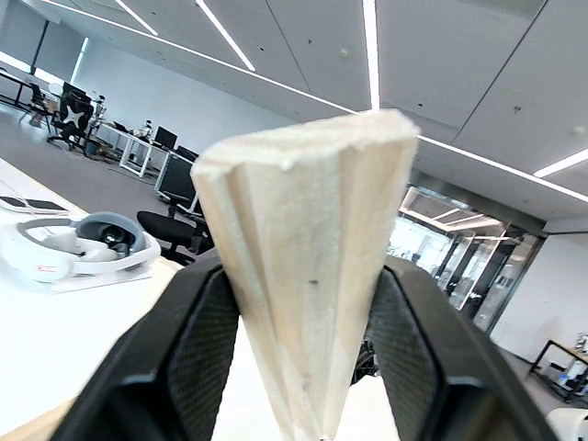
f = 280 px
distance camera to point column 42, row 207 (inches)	30.1
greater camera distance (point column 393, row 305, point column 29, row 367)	point column 29, row 367
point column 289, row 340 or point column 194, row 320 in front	point column 194, row 320
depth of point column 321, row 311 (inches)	3.0
